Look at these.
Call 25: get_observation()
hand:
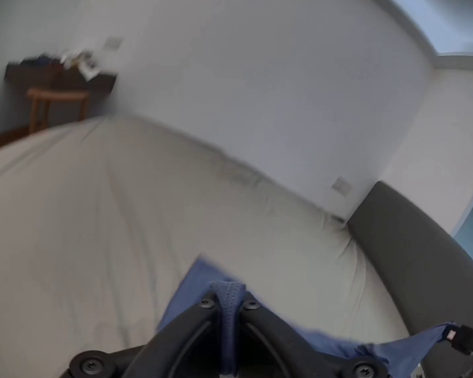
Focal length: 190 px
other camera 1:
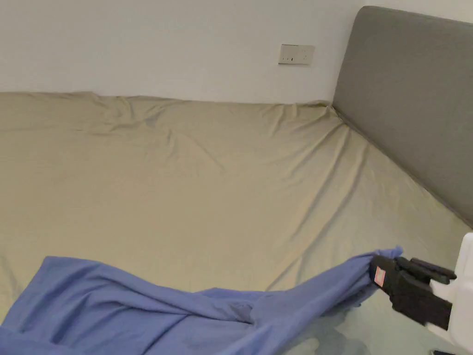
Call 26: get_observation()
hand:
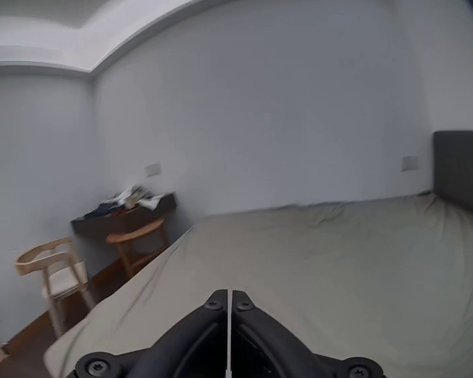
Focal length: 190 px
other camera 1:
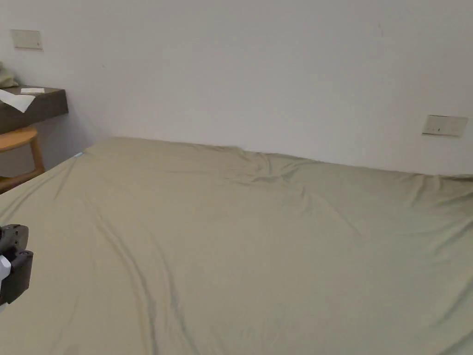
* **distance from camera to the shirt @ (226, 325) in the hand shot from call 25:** 3.1 inches
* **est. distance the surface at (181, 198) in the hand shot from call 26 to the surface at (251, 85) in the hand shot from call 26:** 44.7 inches
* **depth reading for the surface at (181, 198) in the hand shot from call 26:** 66.7 inches
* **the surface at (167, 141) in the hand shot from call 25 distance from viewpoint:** 42.7 inches
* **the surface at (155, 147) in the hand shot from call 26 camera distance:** 65.5 inches
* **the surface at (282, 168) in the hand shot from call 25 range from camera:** 55.7 inches
